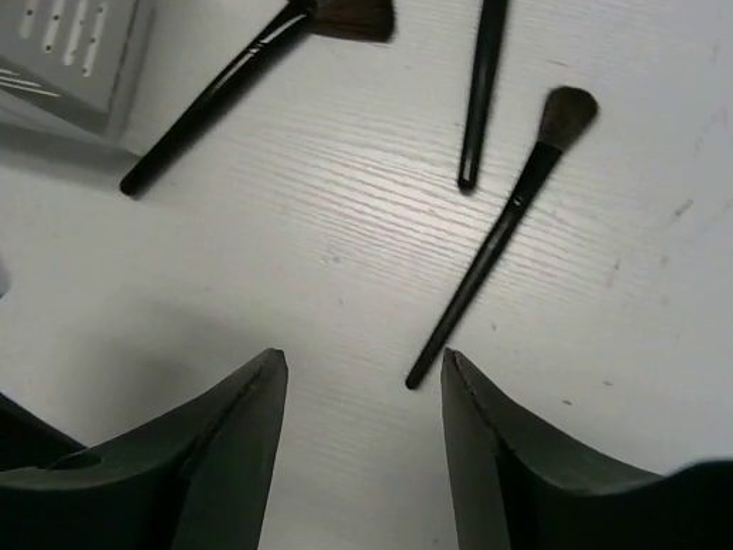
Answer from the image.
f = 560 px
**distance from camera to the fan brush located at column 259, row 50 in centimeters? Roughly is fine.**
about 31 cm

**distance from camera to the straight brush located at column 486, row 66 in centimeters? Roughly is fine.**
about 29 cm

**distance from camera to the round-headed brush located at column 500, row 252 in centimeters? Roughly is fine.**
about 28 cm

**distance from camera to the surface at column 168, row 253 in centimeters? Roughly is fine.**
about 32 cm

